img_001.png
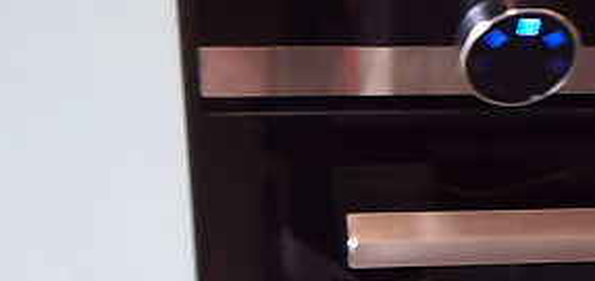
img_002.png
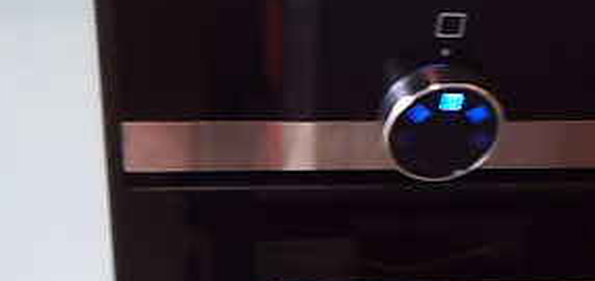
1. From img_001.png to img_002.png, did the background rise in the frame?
no
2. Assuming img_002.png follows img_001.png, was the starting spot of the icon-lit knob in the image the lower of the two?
no
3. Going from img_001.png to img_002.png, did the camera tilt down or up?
up
